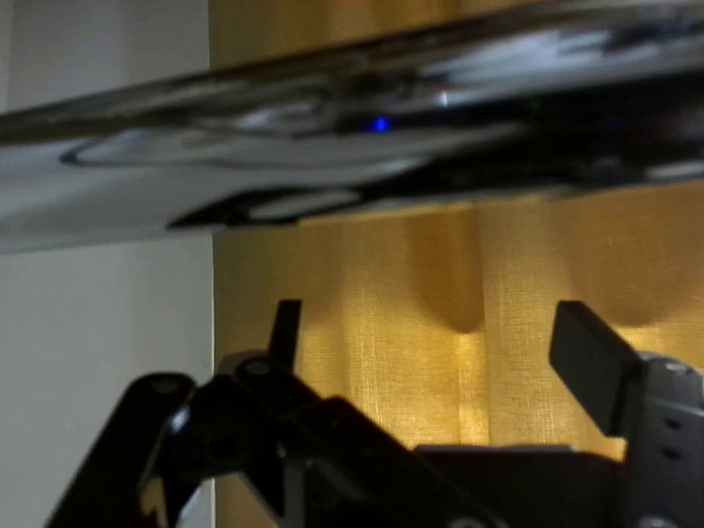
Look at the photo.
[request] Which is at a greater distance from the camera, the shiny rod at column 294, row 139 or the spot at column 380, row 248?
A: the spot at column 380, row 248
B: the shiny rod at column 294, row 139
[reply] A
[request] How far does the spot at column 154, row 314 sit from the shiny rod at column 294, row 139?
A: 85 centimetres
B: 124 centimetres
[reply] B
[request] What distance is there between the spot at column 514, row 80 and the spot at column 380, row 248?
A: 83 centimetres
B: 155 centimetres
[reply] A
[request] Which is the more faraway one, the spot at column 154, row 314 or the spot at column 514, row 80?
A: the spot at column 154, row 314
B: the spot at column 514, row 80
[reply] A
[request] Can you tell how far the spot at column 23, row 457 is from the camera?
A: 128 centimetres
B: 265 centimetres
[reply] A
